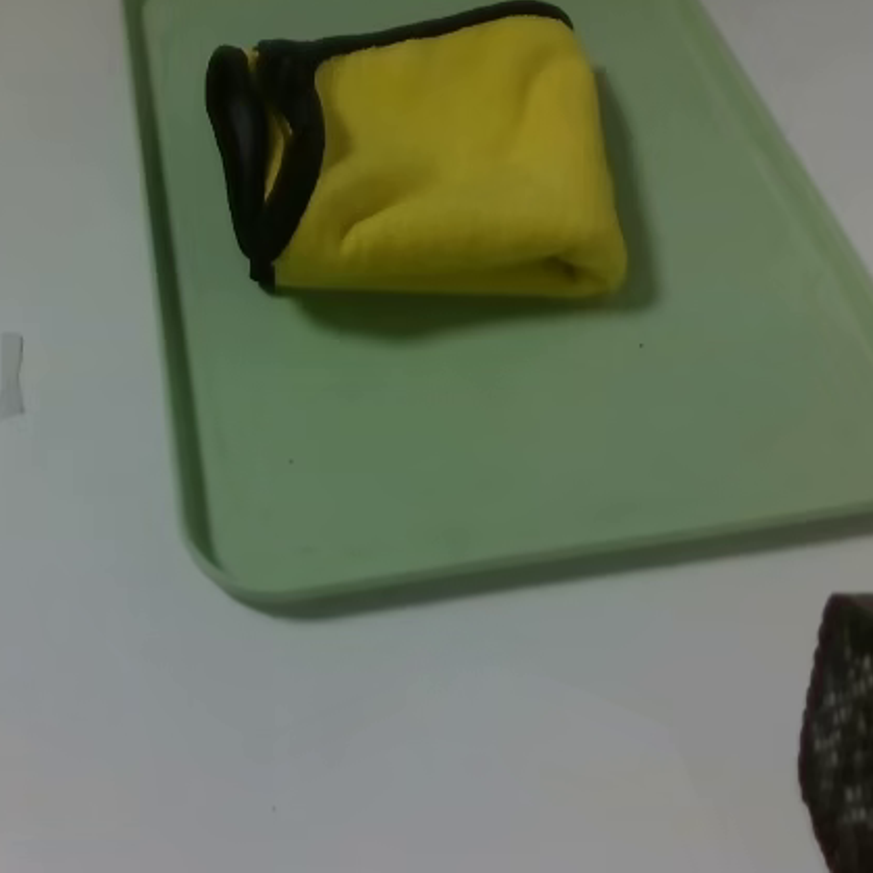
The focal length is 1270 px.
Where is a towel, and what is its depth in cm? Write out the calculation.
Location: (440, 155)
Edges: (229, 199), (603, 141)
Span in pixels = √((603 − 229)² + (199 − 141)²) = 378 px
Actual span ≈ 14.8 cm
Distance from the camera = focal length × actual span / span in pixels = 1270 × 14.8 / 378 = 49.7 cm
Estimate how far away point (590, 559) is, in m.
0.429
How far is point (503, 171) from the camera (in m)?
0.485
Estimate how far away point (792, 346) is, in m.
0.483
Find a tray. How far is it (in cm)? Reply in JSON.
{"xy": [484, 434], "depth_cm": 46.0}
